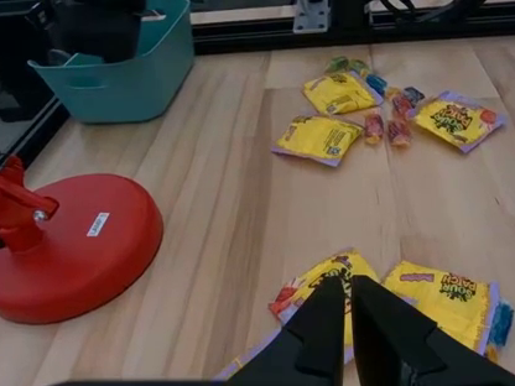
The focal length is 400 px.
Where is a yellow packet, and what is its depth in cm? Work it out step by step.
Location: (339, 93)
Edges: (309, 99), (368, 86)
Apparent span = sqrt((368 - 309)^2 + (99 - 86)^2) = 60 px
Physical span: about 7.3 cm
Distance from the camera = focal length * physical span / apparent span = 400 * 7.3 / 60 = 48.7 cm
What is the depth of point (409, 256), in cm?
30.9
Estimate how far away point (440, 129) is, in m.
0.40
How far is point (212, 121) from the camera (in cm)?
46.8
